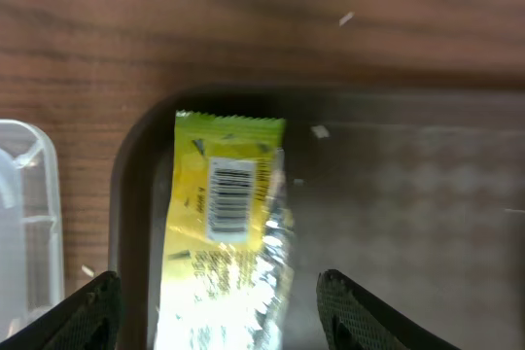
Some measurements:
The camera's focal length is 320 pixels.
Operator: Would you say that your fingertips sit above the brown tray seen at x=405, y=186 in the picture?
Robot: No.
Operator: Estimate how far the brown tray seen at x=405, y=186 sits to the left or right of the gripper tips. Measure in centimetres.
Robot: 9 centimeters right, roughly.
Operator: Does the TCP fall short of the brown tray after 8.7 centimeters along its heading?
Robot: No
